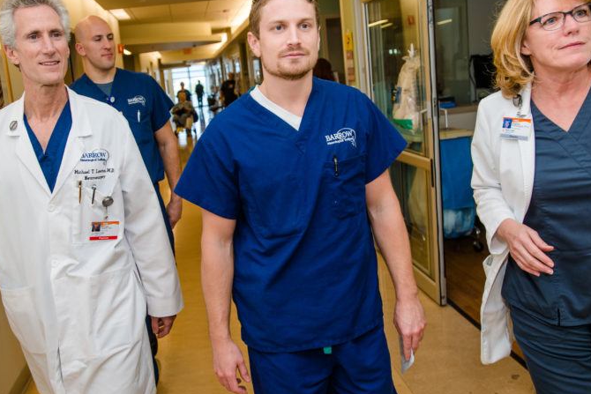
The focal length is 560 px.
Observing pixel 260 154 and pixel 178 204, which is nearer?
pixel 260 154

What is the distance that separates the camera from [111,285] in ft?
5.47

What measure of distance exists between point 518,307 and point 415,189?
2398 millimetres

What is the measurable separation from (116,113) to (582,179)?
141 cm

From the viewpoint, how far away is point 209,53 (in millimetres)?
19921

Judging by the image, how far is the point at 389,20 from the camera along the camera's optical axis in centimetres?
415

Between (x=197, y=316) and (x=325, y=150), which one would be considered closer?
(x=325, y=150)

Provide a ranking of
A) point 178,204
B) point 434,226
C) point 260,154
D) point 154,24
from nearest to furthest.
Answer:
point 260,154 < point 178,204 < point 434,226 < point 154,24

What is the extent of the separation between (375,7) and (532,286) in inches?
125

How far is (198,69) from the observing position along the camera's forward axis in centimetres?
3374

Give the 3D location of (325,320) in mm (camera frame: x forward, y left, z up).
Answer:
(1551, -77, -335)

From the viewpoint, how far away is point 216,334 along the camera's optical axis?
1.58m

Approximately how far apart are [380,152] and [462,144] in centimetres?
300

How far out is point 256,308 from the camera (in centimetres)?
156

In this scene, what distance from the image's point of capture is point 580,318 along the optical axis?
5.35 feet

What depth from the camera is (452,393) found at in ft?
9.09

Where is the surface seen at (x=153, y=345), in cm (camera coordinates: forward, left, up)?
(251, 64, -68)

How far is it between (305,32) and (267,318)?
0.79m

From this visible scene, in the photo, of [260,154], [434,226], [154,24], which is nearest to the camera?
[260,154]

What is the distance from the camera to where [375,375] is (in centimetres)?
162

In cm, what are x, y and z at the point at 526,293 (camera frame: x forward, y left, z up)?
(174, -67, -28)

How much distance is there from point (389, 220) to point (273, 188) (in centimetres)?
42
